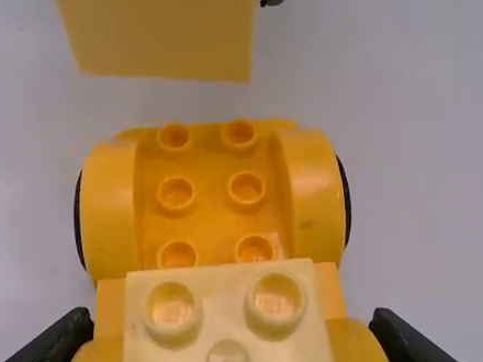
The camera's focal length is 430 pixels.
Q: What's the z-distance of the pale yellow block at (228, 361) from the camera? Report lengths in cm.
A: 6.6 centimetres.
